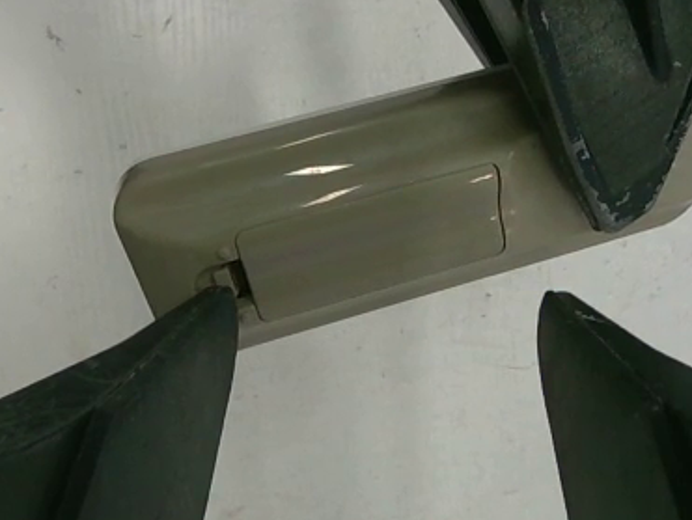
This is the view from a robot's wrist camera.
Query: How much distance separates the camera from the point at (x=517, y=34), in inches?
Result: 5 in
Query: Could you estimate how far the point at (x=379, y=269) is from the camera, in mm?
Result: 153 mm
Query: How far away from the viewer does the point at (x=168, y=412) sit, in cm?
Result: 11 cm
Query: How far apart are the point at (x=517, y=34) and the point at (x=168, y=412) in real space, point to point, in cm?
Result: 8 cm
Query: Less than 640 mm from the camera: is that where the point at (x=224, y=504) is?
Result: yep
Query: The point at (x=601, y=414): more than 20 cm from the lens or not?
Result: nope
